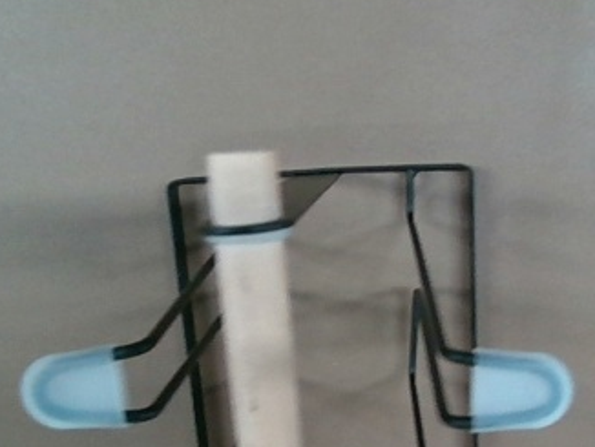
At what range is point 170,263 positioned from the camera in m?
0.326

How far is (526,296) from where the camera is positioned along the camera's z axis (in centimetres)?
30.7

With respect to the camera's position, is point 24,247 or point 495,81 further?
point 24,247

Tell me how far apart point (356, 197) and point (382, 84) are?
0.160ft

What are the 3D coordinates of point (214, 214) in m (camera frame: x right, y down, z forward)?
(-0.016, -0.001, 0.140)

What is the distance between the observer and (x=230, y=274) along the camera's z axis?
0.458ft

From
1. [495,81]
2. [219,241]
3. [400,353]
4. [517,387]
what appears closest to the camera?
[219,241]

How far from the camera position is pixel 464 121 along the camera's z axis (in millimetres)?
301

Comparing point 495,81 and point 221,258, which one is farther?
point 495,81

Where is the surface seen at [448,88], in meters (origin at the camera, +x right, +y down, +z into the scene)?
(0.064, -0.056, 0.300)

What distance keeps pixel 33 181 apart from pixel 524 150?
0.706 ft

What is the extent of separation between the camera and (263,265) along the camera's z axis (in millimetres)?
139

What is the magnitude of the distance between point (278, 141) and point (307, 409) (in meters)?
0.124

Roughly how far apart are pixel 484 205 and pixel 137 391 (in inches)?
7.16

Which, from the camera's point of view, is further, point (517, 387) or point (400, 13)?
point (400, 13)

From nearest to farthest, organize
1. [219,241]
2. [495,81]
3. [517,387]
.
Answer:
[219,241] → [517,387] → [495,81]

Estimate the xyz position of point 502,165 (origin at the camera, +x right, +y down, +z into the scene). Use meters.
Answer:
(0.088, -0.025, 0.301)

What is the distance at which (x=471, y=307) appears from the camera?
31.0 cm

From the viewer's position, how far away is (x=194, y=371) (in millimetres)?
330

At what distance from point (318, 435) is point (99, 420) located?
174 millimetres

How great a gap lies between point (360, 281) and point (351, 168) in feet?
0.165

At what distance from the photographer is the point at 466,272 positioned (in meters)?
0.309

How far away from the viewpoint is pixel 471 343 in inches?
12.27
